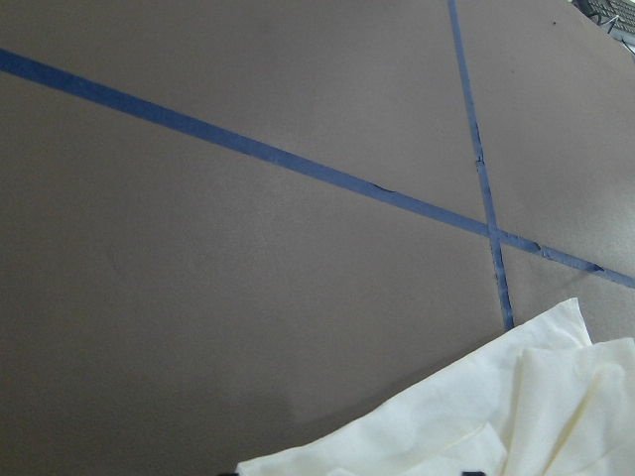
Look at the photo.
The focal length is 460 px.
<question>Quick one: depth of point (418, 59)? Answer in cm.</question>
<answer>34.1 centimetres.</answer>
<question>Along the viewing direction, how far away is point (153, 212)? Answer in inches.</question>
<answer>Roughly 7.4 inches.</answer>
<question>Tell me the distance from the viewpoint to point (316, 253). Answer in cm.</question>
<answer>Somewhere near 22.4 centimetres.</answer>
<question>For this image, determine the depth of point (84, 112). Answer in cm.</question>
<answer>Close to 18.7 centimetres.</answer>
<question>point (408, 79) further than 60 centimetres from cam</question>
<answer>No</answer>
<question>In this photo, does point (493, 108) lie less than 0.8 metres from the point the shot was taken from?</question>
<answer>Yes</answer>
